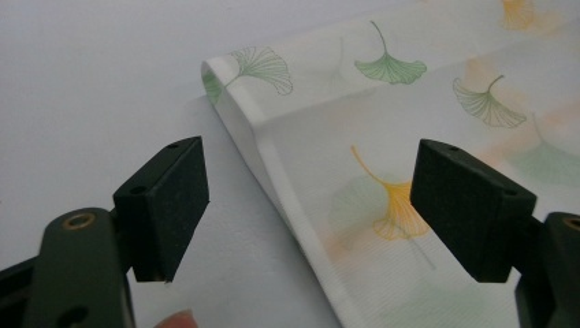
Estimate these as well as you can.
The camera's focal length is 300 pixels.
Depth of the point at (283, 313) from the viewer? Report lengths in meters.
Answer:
0.141
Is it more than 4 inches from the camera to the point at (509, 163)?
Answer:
yes
